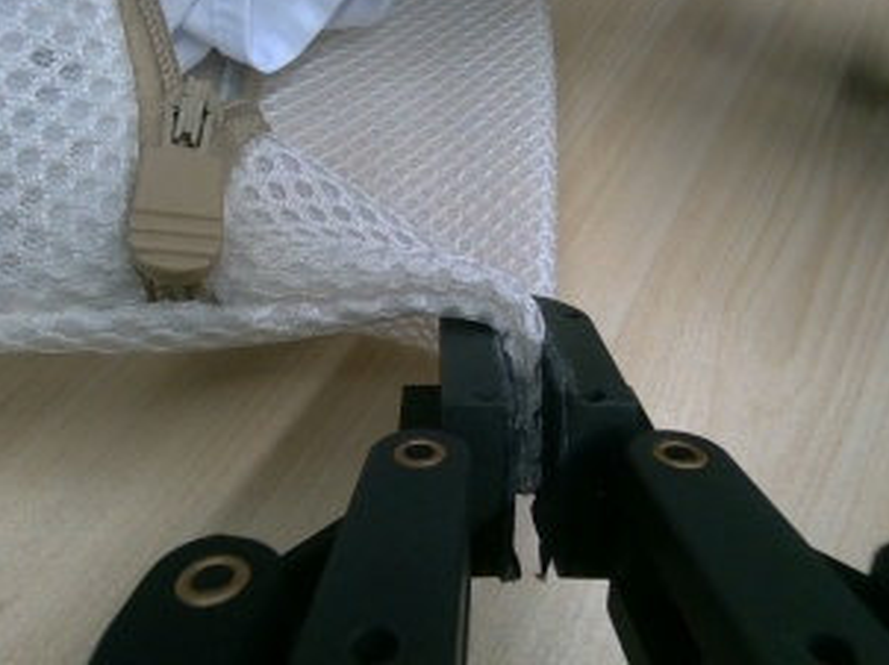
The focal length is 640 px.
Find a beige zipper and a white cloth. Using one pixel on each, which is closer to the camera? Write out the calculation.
Beige zipper: at (195, 127), depth ≈ 9.9 cm
White cloth: at (248, 7), depth ≈ 12.8 cm
Depths: 9.9 < 12.8
Closer to the camera: beige zipper
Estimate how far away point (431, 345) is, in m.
0.11
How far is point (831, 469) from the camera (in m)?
0.14
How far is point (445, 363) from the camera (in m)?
0.08
